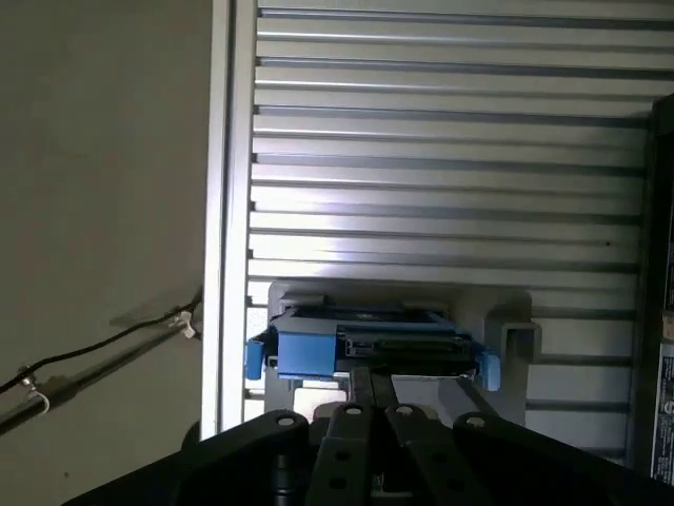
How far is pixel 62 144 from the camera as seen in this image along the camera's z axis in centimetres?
114.6

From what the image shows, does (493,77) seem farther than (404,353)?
Yes

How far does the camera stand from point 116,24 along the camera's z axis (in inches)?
44.93

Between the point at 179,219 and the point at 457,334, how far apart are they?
1.07 metres

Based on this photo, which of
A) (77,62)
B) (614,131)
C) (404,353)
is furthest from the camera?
(77,62)

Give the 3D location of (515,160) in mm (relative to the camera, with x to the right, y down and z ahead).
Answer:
(146, -78, 340)

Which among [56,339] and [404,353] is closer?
[404,353]

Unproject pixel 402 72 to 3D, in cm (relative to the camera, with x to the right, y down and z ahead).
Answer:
(5.3, -15.1, 33.9)

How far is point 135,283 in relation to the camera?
1.16 metres

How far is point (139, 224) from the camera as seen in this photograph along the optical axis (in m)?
1.15

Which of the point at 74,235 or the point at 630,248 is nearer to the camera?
the point at 630,248

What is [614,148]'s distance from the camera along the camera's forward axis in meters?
0.34

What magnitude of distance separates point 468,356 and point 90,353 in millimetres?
1271

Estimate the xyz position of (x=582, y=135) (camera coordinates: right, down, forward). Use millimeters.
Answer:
(202, -99, 338)

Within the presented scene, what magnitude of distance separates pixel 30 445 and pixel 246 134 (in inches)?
52.70

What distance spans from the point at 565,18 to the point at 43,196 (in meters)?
1.30

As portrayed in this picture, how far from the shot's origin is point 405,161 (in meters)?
0.34

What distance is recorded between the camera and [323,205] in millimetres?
345

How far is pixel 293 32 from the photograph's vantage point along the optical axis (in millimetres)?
341

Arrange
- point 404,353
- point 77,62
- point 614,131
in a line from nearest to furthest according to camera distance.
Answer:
point 404,353, point 614,131, point 77,62

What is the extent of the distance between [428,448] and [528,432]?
27 millimetres

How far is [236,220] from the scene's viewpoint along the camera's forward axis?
0.35 meters

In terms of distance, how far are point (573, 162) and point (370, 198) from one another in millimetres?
171
